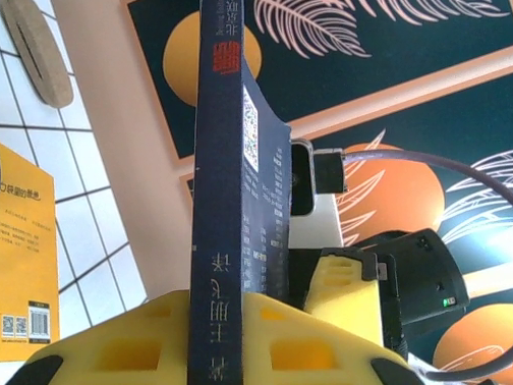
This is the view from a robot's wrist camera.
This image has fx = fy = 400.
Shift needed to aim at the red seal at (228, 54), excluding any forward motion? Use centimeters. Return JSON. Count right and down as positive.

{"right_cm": 0.3, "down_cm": -5.6}

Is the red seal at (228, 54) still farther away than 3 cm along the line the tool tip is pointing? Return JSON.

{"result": false}

